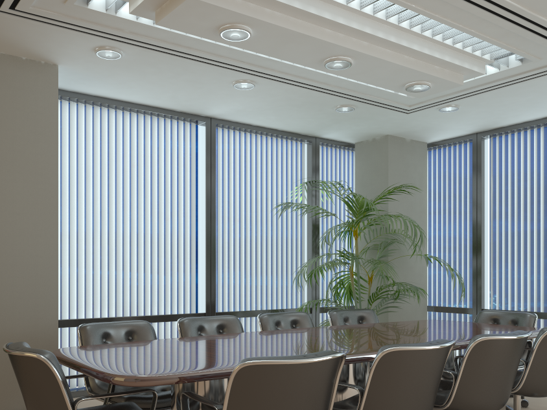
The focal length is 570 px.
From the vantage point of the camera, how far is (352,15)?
414cm

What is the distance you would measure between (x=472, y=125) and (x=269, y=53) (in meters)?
3.75

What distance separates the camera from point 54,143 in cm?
497

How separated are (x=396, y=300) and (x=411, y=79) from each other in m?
2.83

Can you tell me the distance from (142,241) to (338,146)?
318cm

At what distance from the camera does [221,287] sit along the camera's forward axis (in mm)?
6751

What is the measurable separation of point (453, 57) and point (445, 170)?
11.3ft

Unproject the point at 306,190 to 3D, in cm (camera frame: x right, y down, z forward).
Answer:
(44, -18, 770)

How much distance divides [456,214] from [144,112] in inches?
170

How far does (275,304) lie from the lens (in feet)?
23.7

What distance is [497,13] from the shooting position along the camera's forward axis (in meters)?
4.16

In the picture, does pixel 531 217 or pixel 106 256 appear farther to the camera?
pixel 531 217

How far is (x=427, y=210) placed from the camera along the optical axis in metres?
8.20

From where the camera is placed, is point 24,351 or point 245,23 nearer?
point 24,351

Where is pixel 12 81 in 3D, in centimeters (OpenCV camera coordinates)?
(-216, -101, 482)

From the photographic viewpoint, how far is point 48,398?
9.00 feet

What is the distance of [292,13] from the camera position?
12.8 ft

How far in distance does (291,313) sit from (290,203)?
174cm

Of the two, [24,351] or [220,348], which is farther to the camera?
[220,348]

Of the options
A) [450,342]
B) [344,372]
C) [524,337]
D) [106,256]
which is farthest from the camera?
[106,256]

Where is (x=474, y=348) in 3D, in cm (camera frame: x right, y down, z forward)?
(125, 89, 350)

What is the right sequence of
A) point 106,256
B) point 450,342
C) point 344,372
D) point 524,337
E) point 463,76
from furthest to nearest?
point 106,256 > point 463,76 > point 344,372 > point 524,337 > point 450,342

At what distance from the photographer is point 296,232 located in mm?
7583
